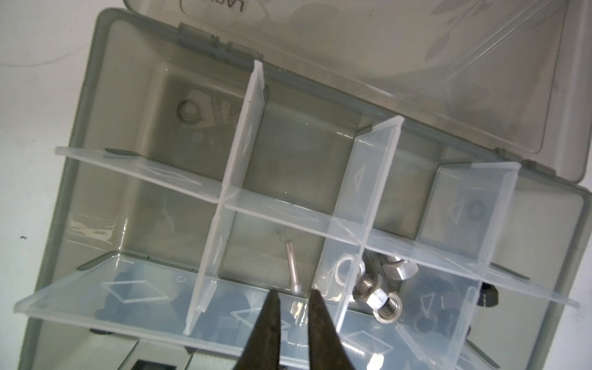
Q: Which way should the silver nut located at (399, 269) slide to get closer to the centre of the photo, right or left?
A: Left.
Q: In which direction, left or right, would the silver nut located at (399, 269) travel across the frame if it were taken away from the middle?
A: Right.
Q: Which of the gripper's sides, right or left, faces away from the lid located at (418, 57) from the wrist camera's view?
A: Left.
